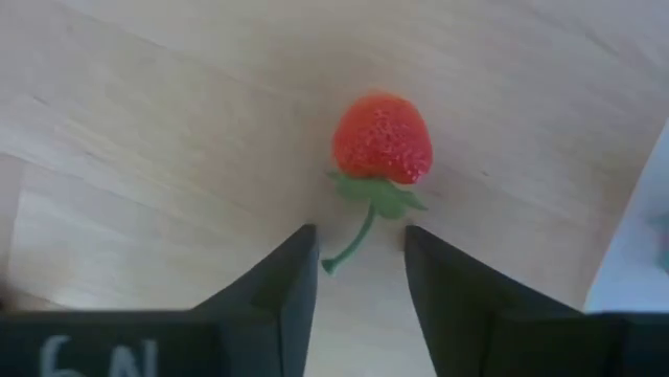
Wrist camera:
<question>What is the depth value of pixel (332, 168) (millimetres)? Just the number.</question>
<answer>102</answer>
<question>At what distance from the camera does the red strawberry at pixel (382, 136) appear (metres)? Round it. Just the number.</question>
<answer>0.09</answer>
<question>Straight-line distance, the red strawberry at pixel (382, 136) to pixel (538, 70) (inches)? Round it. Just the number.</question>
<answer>2</answer>
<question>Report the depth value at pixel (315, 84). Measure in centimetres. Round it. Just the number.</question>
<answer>10</answer>
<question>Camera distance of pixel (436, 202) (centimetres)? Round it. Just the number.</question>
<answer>11</answer>
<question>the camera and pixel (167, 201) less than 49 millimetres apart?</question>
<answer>no</answer>
